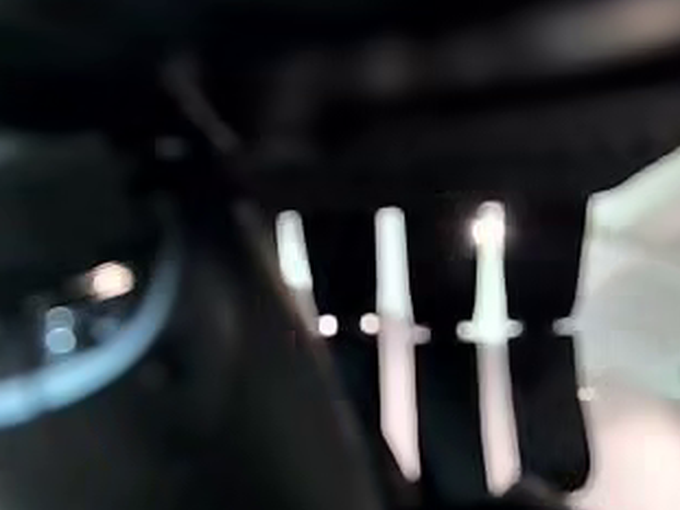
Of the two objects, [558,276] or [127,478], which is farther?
[558,276]

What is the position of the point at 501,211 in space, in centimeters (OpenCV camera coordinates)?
(2.7, -0.7, 11.0)

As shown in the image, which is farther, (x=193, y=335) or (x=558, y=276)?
(x=558, y=276)

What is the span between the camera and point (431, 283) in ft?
0.382

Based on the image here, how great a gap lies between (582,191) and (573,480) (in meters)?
0.054

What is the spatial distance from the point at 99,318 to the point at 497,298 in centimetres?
7.6

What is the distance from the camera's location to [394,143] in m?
0.064

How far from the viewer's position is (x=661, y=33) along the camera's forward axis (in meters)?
0.060

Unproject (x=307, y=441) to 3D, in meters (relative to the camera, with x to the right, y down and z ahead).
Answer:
(-0.003, 0.018, 0.064)

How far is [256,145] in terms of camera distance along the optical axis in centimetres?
6.5

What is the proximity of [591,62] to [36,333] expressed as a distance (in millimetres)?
56

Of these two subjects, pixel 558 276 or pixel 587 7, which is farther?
pixel 558 276

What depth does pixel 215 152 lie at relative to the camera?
0.214ft

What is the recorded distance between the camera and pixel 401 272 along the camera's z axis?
0.386 ft

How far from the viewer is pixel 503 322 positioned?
0.386 ft

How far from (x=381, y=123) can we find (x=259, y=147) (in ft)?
0.039

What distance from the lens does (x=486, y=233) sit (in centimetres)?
11.4

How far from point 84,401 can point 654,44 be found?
0.060 m

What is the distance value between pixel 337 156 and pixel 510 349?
65mm

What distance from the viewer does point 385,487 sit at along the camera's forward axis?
0.320 ft

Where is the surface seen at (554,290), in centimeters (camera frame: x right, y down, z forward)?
(3.9, 0.6, 11.5)
